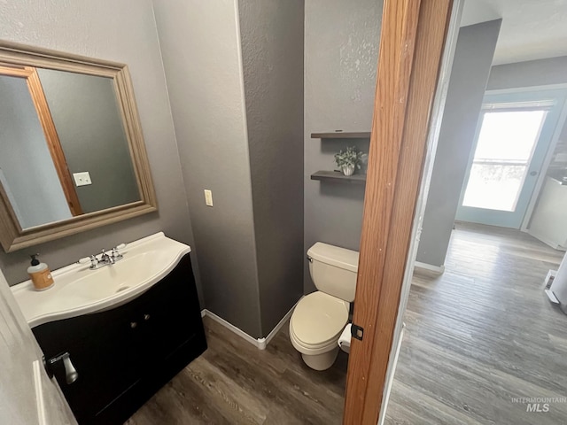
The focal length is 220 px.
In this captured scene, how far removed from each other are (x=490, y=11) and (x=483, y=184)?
9.35 ft

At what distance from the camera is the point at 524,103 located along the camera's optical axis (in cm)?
311

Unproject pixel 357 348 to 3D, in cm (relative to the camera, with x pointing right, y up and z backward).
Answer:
(21, -38, -62)

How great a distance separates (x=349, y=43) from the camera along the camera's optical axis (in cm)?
134

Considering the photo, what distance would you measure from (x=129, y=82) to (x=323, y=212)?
150 cm

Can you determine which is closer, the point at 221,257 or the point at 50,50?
the point at 50,50

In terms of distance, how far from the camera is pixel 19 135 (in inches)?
38.8

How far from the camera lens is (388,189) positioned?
0.46 metres

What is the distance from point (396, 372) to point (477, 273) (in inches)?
68.9

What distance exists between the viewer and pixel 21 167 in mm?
1000

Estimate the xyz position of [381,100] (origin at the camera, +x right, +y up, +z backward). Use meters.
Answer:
(0.19, 0.22, -0.44)

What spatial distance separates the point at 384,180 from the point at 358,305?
1.10ft

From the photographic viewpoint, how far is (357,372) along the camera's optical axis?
64 cm

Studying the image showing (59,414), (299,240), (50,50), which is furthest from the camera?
(299,240)

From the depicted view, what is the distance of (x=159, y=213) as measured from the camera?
5.07ft

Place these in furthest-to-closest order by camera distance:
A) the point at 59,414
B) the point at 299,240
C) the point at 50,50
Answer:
the point at 299,240 → the point at 50,50 → the point at 59,414

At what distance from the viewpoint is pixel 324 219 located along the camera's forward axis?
1.77 metres

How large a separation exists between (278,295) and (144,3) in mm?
2042

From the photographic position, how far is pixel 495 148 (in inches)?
137

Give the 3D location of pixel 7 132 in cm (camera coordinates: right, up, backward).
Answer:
(-120, 35, -96)

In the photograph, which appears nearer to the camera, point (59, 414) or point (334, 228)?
point (59, 414)

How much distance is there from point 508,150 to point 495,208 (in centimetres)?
94

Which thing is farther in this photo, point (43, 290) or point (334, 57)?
point (334, 57)
